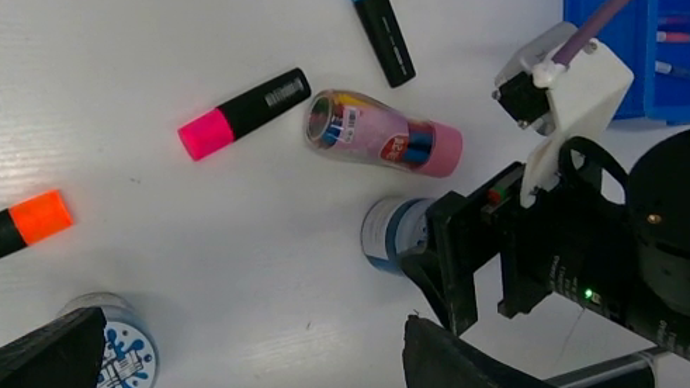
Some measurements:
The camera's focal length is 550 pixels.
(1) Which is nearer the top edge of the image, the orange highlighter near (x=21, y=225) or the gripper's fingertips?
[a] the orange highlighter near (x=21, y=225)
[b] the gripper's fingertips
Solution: a
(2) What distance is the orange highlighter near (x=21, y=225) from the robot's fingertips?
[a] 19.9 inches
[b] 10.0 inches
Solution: b
